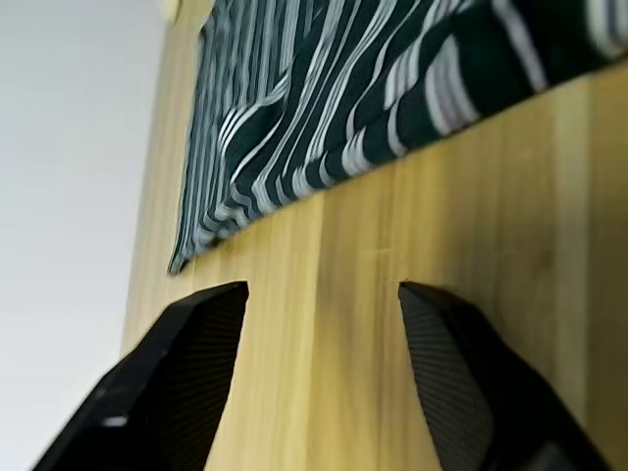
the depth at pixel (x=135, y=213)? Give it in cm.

62.2 cm

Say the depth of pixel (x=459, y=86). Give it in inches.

3.6 in

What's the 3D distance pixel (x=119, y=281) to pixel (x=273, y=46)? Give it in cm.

58.4 cm

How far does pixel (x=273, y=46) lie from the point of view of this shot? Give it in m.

0.202 m

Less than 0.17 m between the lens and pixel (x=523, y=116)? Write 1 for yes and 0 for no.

1

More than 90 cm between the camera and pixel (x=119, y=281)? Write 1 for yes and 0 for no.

0

